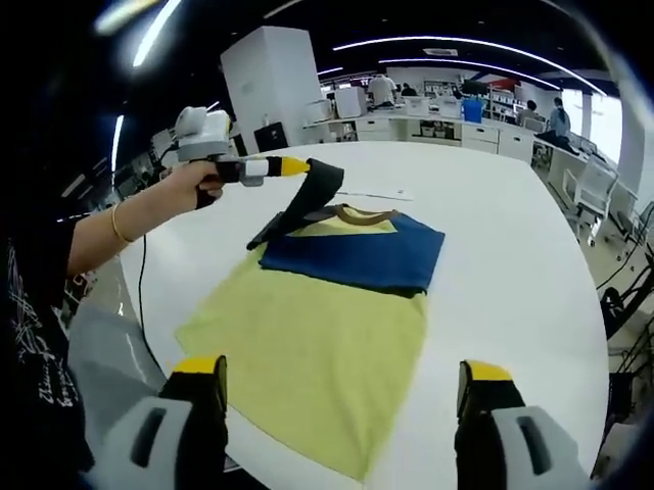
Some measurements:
Seen from the camera, the yellow-green template at (317, 357) lies at a depth of 24 cm.
Seen from the camera, the white table at (511, 235) lies at a depth of 32 cm.
Seen from the camera, the garment at (353, 255) lies at a depth of 35 cm.
Seen from the camera, point (475, 301) lies at a depth of 25 cm.
Seen from the camera, point (448, 299) lies at a depth of 26 cm.
